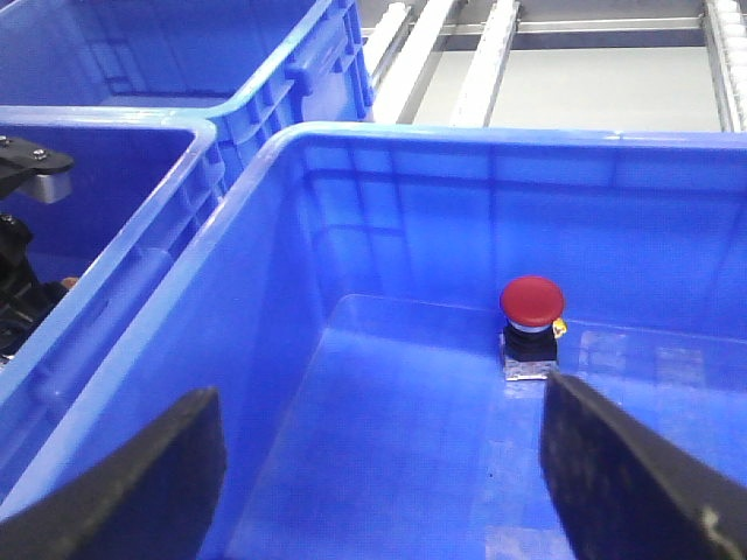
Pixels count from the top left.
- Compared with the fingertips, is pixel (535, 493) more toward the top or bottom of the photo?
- Bottom
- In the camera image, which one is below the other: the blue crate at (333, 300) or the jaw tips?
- The jaw tips
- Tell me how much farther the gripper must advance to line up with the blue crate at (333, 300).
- Approximately 32 centimetres
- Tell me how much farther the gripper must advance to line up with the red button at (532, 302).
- Approximately 22 centimetres
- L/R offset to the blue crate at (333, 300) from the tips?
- 3 centimetres to the left
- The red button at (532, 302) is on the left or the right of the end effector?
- Right
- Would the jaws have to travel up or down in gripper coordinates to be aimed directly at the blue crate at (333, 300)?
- Down
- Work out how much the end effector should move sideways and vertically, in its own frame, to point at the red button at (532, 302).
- 10 centimetres to the right and 7 centimetres down
